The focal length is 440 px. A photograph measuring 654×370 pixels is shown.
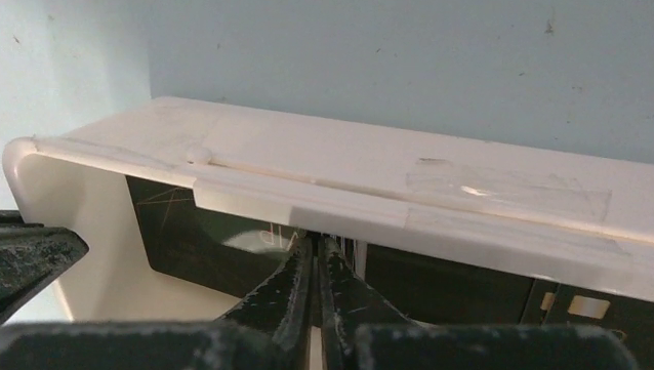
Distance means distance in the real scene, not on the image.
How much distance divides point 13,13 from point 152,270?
12.1cm

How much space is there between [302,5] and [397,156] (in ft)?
0.190

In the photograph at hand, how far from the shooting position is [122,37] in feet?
0.552

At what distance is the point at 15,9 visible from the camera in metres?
0.177

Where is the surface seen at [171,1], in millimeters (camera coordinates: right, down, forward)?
(-55, -65, 155)

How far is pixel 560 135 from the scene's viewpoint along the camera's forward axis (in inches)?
5.46

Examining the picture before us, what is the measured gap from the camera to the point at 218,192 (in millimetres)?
105

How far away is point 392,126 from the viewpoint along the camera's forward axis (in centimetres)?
15.3

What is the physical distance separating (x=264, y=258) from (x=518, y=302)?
94 millimetres

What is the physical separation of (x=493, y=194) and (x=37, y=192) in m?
0.136

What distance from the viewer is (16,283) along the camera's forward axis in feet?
0.450

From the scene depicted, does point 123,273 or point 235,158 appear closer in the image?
point 235,158

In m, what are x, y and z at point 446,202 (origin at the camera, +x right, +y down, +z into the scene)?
(0.029, 0.004, 0.108)

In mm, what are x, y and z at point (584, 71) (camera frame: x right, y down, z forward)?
(74, -33, 128)

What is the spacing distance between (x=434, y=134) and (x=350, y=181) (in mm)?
49

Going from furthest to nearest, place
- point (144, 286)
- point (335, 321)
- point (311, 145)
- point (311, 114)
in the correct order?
point (144, 286)
point (311, 114)
point (311, 145)
point (335, 321)

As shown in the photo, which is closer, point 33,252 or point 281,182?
point 281,182

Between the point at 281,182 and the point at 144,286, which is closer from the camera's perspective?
the point at 281,182

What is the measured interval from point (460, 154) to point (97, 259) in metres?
0.137

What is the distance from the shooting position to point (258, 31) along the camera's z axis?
0.151 metres

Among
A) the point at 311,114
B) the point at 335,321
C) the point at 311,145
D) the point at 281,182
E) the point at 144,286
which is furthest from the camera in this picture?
the point at 144,286

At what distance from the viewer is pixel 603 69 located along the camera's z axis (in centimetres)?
12.7

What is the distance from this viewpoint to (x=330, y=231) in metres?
0.101
